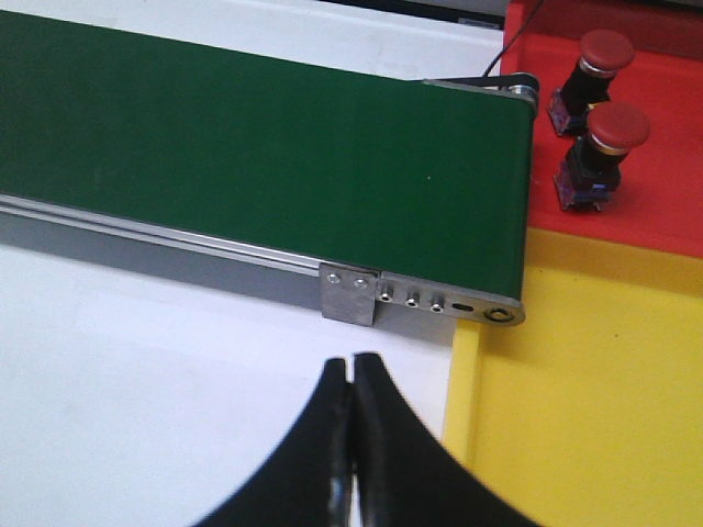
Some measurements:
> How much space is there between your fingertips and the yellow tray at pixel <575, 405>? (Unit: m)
Something like 0.256 metres.
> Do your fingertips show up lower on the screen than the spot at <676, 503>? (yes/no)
No.
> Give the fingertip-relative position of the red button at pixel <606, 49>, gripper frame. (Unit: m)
About 0.176 metres right, 0.069 metres up and 0.310 metres forward.
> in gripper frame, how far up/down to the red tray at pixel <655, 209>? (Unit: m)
For the arm to point straight at the red tray at pixel <655, 209>, its up/down shift in gripper coordinates is 0.042 metres down.
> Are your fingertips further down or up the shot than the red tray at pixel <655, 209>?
The fingertips are further down in the shot.
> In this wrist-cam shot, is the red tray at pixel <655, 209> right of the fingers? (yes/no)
Yes
